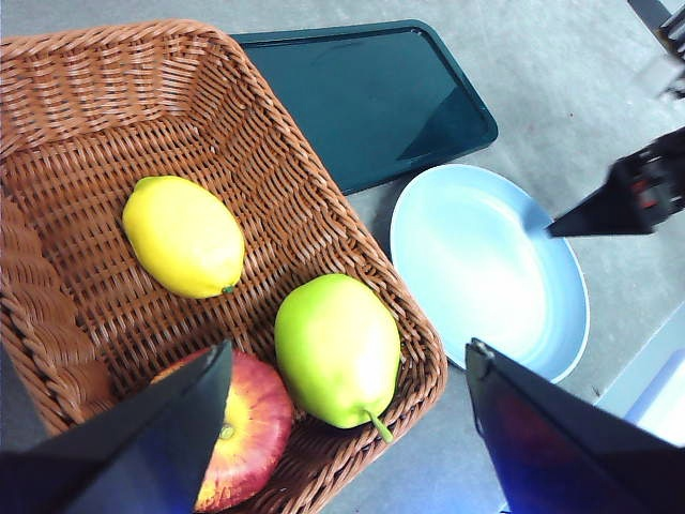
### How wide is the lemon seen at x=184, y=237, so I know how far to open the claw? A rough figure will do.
75 mm

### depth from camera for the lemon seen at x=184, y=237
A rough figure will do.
264 mm

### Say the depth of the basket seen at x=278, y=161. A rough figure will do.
331 mm

